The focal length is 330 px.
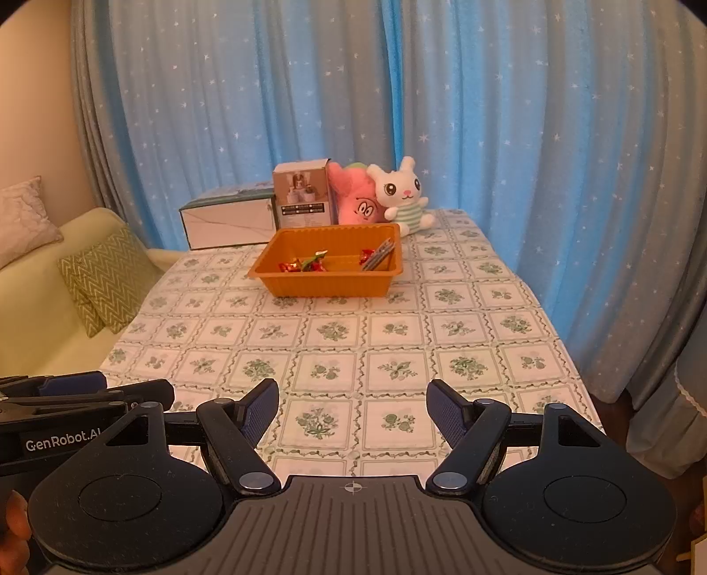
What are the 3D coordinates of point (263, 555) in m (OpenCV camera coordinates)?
(-0.013, 0.037, 0.038)

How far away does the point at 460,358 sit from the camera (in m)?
0.47

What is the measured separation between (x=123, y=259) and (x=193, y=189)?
0.45m

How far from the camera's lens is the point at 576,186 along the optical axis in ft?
2.57

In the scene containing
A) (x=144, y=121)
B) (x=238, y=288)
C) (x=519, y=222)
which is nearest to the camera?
(x=238, y=288)

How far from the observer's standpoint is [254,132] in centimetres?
101.9

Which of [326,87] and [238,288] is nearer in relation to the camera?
[238,288]

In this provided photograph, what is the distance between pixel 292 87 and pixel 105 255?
1.04 meters

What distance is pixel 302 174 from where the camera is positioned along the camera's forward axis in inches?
29.85

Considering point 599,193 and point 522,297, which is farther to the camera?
point 599,193

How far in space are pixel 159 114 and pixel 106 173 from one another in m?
0.48

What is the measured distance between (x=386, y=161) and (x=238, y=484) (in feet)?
3.22

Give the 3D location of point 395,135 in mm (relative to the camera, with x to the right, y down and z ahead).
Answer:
(126, -501, 877)

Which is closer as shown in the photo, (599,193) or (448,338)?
(448,338)

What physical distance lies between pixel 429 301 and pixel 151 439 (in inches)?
21.70

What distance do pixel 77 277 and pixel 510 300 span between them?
60.21 inches

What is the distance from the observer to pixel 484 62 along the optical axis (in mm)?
709

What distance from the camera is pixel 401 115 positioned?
0.84m

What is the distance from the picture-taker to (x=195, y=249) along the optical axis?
2.818 feet

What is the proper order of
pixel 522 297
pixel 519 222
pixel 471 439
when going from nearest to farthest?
pixel 471 439 → pixel 522 297 → pixel 519 222

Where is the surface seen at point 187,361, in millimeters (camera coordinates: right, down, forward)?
(-277, 93, 502)

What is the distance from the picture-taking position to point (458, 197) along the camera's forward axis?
3.135 ft

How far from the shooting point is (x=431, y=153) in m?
0.87
